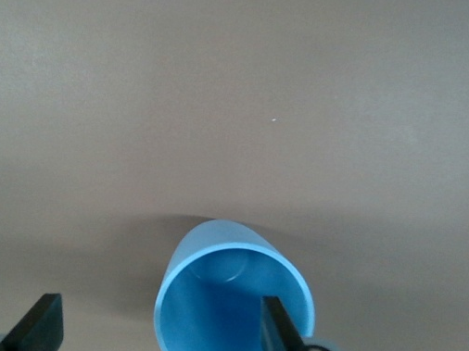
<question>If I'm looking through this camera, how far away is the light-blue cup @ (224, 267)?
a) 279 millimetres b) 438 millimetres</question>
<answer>a) 279 millimetres</answer>
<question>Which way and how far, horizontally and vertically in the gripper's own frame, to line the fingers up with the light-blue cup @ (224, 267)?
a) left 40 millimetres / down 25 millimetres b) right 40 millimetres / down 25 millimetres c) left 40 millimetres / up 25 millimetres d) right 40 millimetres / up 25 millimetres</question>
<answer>b) right 40 millimetres / down 25 millimetres</answer>
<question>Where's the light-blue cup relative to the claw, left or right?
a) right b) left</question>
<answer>a) right</answer>
